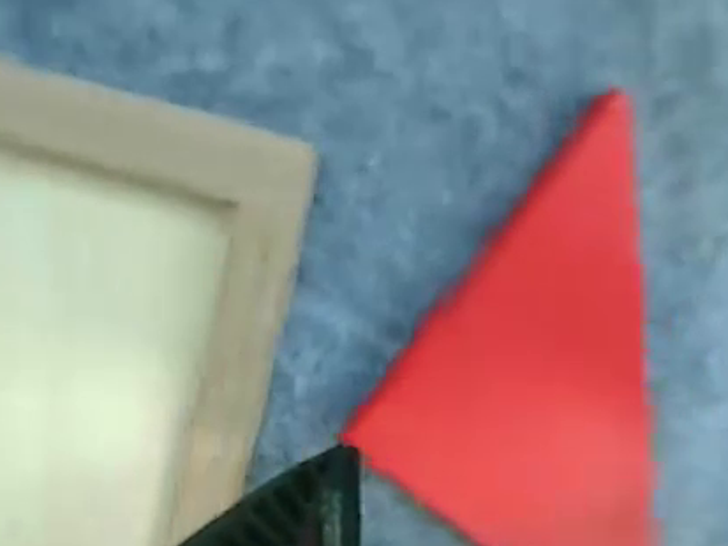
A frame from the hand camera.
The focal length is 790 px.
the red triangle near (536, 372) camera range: 120 mm.
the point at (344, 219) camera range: 124 mm.
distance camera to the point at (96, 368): 130 mm.
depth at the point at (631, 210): 113 mm.
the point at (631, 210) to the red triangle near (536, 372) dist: 28 mm.
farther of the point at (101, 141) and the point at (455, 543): The point at (455, 543).
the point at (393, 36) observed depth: 118 mm.
